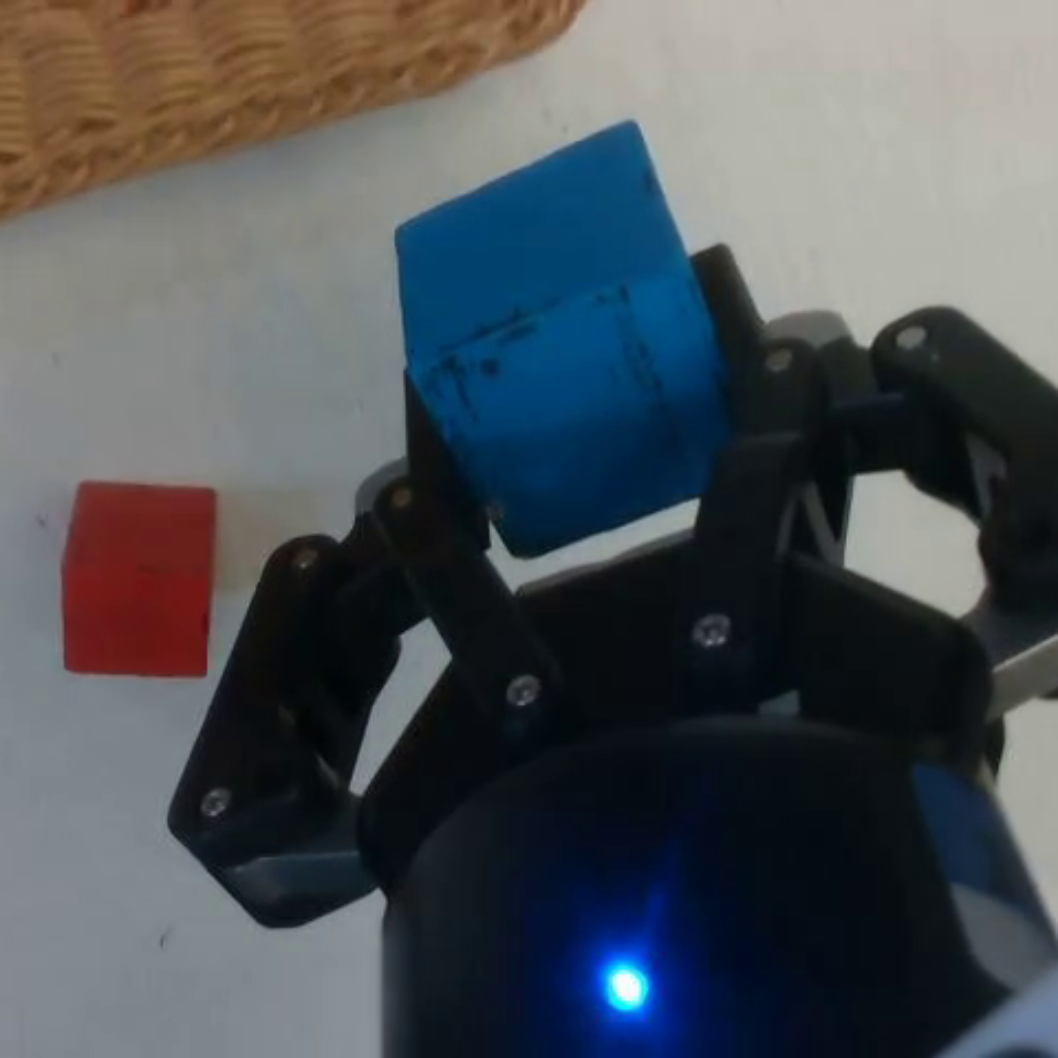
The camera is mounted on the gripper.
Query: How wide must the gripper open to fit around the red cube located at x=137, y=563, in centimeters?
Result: Just about 4.7 centimeters.
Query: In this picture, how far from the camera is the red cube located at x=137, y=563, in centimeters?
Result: Roughly 44.3 centimeters from the viewpoint.
